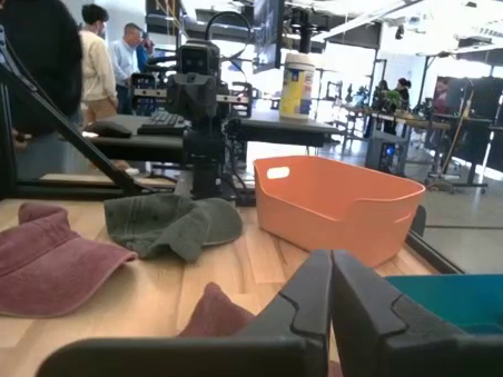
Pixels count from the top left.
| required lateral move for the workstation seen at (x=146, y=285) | left |
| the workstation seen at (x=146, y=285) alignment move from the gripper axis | 19.6 cm to the left, 19.5 cm down |
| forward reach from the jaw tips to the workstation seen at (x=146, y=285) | 28.1 cm |
